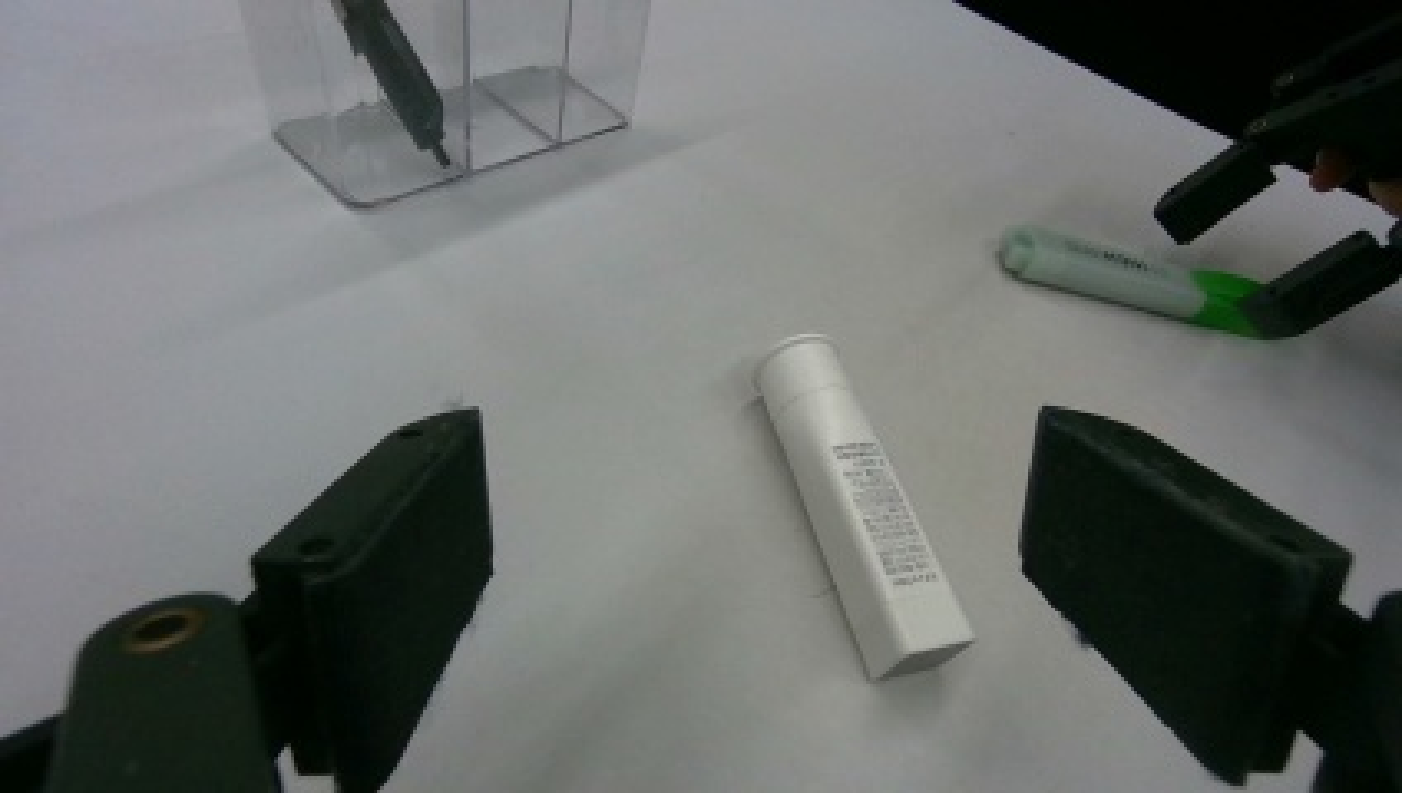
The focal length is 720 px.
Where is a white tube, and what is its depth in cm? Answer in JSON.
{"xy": [914, 632], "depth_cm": 15.2}
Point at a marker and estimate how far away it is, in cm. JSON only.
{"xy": [1053, 259], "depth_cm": 28.2}
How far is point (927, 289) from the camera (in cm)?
27.5
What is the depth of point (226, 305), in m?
0.196
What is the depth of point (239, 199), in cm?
22.6
